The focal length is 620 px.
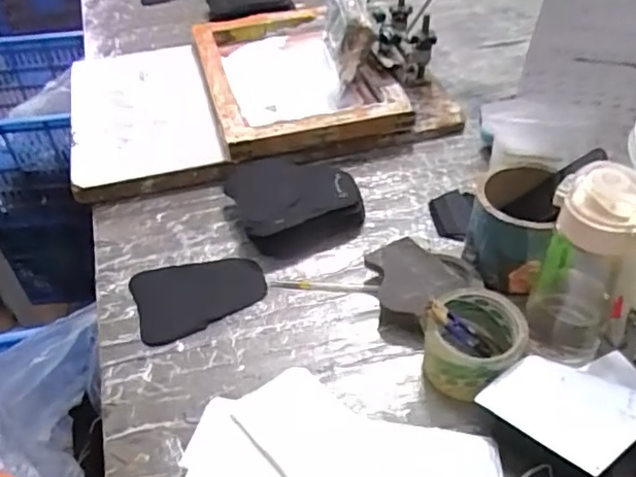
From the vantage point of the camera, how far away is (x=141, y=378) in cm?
61.9

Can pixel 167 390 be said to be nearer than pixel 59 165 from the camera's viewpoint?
Yes

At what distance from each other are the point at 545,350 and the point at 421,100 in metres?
0.469

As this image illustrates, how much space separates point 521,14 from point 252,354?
84.2cm

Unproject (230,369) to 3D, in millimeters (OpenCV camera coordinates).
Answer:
(-90, 135, 631)

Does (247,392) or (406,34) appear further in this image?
(406,34)

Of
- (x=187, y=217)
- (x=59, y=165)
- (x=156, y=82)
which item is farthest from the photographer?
(x=59, y=165)

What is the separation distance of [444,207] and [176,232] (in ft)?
1.143

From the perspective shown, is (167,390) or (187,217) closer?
(167,390)

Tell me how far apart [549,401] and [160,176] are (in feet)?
1.761

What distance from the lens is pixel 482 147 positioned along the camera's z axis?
0.869 m

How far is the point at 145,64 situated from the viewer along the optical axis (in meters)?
1.017

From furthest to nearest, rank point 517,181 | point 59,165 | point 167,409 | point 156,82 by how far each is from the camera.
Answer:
point 59,165 > point 156,82 > point 517,181 > point 167,409

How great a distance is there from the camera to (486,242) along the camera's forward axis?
0.682 meters

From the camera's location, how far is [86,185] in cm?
79.4

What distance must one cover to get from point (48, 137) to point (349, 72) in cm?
75.2

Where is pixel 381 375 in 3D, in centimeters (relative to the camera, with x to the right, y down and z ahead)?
(6.4, 13.8, 62.1)

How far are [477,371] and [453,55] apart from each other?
68.1 cm

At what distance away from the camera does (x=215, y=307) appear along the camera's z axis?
0.681 metres

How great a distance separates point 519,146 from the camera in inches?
27.45

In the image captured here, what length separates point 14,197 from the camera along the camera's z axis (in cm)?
139.0

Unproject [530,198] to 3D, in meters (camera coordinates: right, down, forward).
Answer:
(0.228, -0.043, 0.671)

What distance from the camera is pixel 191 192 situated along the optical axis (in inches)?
31.85
